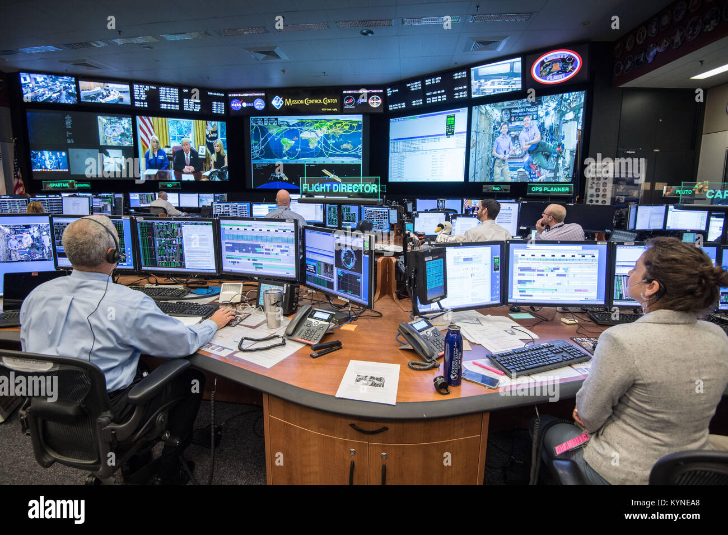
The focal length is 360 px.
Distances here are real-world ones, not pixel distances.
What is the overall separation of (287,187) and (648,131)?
7.03 meters

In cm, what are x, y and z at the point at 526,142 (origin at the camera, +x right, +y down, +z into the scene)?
(276, -212, 620)

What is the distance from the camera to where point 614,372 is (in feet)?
3.59

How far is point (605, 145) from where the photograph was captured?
5.59m

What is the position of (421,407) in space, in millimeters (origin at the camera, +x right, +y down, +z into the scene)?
(199, 481, 1250)

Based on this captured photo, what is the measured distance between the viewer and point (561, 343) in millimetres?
1688

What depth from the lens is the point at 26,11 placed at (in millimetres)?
4598

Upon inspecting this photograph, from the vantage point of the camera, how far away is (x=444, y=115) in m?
7.23

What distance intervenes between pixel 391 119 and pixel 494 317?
23.2ft

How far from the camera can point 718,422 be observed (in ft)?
6.48

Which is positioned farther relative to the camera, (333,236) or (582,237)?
(582,237)

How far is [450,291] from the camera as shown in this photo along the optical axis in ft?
6.37

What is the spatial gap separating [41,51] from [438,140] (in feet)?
23.3

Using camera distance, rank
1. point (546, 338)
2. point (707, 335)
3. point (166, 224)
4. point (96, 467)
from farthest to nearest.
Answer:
point (166, 224)
point (546, 338)
point (96, 467)
point (707, 335)

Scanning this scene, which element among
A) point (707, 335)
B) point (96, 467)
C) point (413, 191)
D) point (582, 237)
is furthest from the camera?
point (413, 191)

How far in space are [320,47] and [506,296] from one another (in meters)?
5.38

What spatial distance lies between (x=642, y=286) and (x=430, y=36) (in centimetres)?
532

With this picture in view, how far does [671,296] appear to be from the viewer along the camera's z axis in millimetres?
1122

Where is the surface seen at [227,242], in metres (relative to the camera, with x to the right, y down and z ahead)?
(-0.90, -0.17, 2.41)

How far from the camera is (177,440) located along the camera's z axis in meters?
1.61

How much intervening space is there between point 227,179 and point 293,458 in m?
8.71

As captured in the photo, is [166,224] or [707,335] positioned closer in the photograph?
[707,335]

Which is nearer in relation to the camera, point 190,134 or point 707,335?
point 707,335
